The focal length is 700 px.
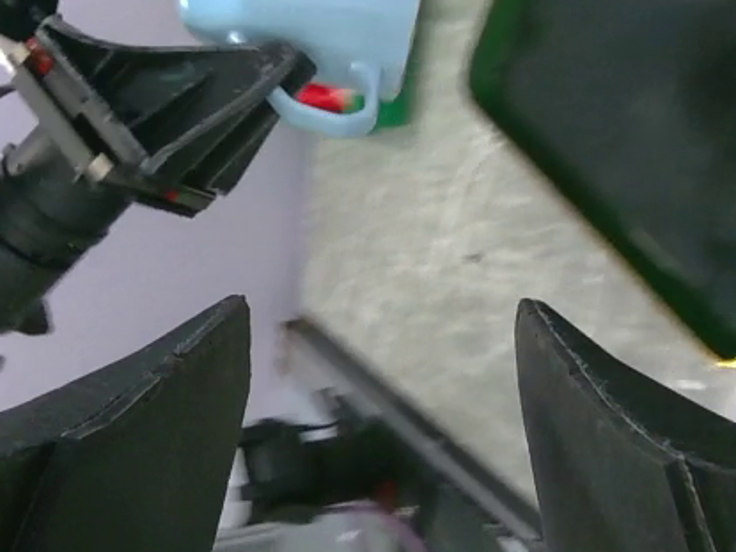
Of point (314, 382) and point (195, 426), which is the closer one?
point (195, 426)

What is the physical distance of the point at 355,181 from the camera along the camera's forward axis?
29.97 inches

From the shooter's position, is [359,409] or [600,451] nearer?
[600,451]

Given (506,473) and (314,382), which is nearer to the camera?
(506,473)

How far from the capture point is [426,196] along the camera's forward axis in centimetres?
62.6

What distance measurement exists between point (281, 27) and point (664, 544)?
11.58 inches

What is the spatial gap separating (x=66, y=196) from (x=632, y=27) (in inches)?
12.85

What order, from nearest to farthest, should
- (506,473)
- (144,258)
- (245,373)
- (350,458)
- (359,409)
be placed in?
(245,373) < (506,473) < (350,458) < (359,409) < (144,258)

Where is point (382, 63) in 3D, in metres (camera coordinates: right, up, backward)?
(0.007, 0.098, -0.317)

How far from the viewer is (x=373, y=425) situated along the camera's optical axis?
2.323 feet

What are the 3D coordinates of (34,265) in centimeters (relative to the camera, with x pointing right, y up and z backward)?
(-15.5, 0.5, -33.3)

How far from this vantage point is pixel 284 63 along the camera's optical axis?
11.91 inches

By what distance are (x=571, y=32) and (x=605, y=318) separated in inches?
7.48

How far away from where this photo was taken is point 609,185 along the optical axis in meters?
0.42

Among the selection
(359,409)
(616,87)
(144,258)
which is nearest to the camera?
(616,87)

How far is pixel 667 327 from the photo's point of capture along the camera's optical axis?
1.281ft

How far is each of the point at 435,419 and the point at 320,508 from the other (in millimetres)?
137

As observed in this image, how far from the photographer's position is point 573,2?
0.45m

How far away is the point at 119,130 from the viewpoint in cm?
30.3

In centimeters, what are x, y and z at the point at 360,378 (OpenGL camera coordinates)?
(-0.7, -10.8, -74.8)

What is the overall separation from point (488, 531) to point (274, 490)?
187 mm

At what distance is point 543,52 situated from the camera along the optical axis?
475mm

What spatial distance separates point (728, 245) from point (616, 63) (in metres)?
0.14
